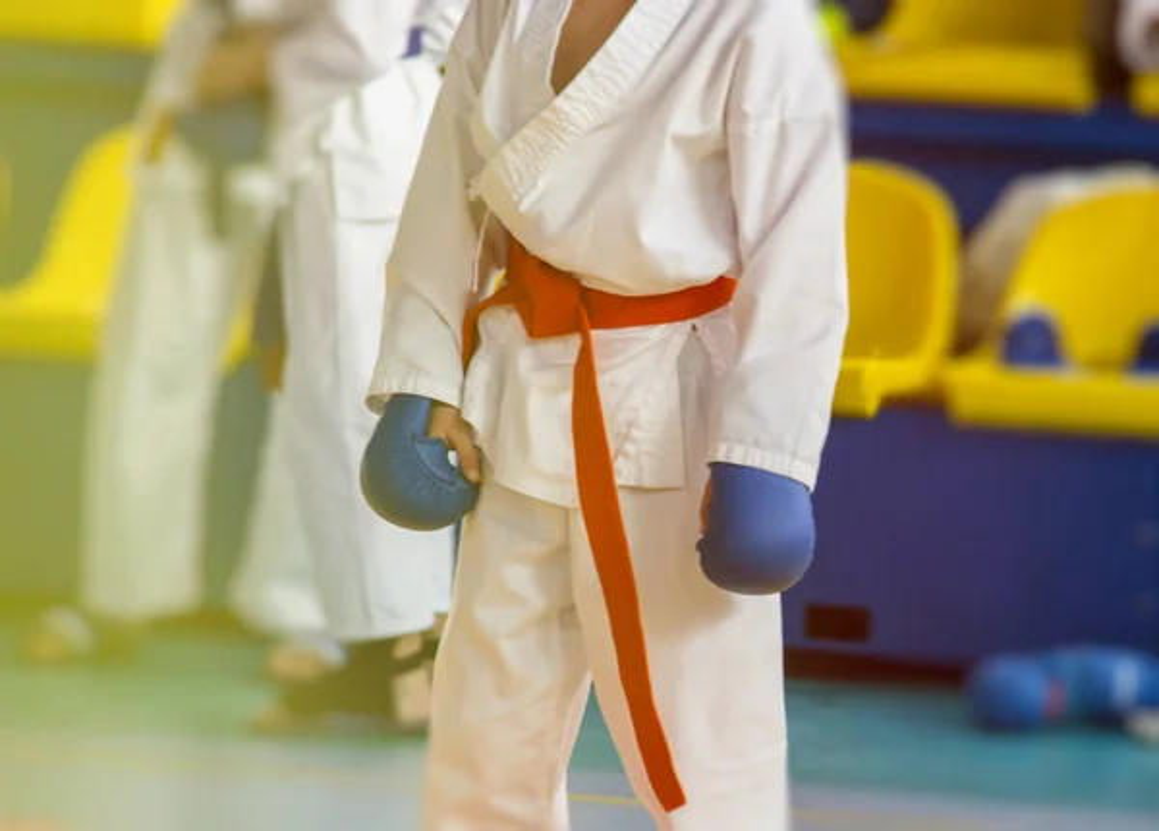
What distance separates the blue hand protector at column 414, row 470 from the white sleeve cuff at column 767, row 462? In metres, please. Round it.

Approximately 0.4 m.

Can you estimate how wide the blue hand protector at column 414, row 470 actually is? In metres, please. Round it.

Looks like 0.1 m.

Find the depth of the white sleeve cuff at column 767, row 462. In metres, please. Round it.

That's 3.1 m.

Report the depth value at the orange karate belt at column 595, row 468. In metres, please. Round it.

3.2 m from the camera.

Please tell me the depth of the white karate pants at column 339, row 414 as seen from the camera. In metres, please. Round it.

It's 3.6 m away.

